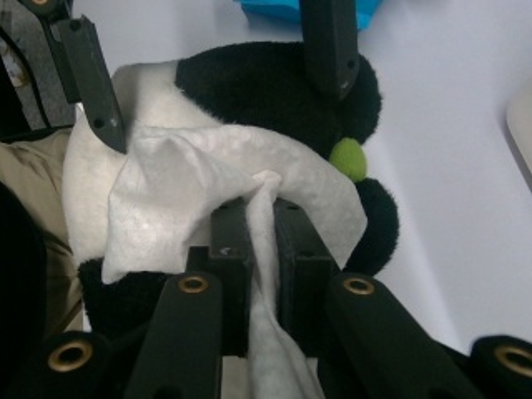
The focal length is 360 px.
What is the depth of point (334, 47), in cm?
11.5
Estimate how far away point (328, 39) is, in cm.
11.6
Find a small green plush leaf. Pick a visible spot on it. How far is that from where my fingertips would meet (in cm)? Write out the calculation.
Where the fingertips would meet: at (246, 220), depth ≈ 11.2 cm
Small green plush leaf: at (348, 160), depth ≈ 11.4 cm
Forward = object depth − fingertip depth = 11.4 − 11.2 = 0.2 cm
Right of the fingertips ≈ 3.2 cm
Down from the fingertips ≈ -1.9 cm
Straight-line distance = √(forward² + right² + down²) = √(0.2² + 3.2² + (-1.9)²) = 3.7 cm
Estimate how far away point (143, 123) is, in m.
0.12
